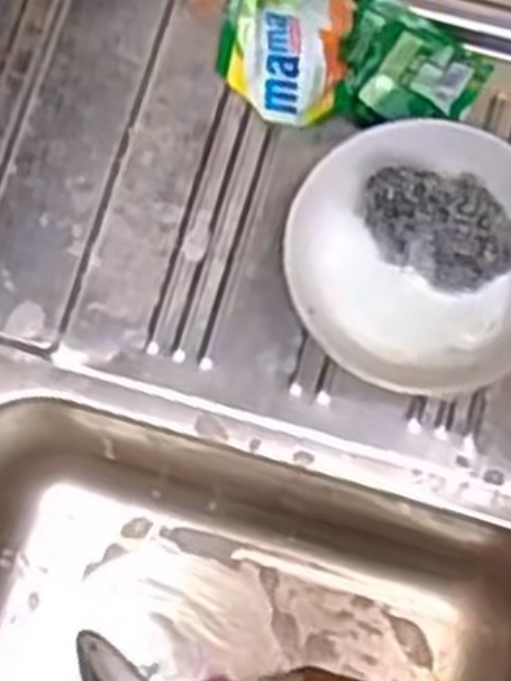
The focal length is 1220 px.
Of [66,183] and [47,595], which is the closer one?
[66,183]

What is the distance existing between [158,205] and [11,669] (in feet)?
1.10

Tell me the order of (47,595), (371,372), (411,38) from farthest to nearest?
(47,595), (411,38), (371,372)

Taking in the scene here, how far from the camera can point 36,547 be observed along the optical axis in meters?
0.81

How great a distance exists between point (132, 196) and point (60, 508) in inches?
9.09

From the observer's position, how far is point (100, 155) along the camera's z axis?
713mm

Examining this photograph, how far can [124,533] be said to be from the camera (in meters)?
0.83

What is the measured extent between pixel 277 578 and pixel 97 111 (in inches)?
13.04

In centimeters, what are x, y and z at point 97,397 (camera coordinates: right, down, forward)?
(-8.9, 3.2, 68.5)

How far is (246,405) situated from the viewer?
26.78 inches

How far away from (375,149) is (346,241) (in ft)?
0.17

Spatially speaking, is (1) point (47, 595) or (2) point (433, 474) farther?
(1) point (47, 595)

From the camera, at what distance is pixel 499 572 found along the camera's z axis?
77.6 cm

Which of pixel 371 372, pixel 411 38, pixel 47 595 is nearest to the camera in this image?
pixel 371 372

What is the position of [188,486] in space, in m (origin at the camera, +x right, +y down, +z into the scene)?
(-0.044, 0.097, 0.800)

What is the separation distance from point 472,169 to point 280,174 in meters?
0.11

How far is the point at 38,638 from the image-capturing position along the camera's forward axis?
81.4 cm

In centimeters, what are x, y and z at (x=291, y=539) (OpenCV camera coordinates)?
(2.4, 13.3, 80.9)

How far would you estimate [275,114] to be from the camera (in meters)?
0.72

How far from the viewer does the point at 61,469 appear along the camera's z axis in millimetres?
802

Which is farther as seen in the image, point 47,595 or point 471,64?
point 47,595

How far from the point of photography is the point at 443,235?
2.141 ft

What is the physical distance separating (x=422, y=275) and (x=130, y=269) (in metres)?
0.17
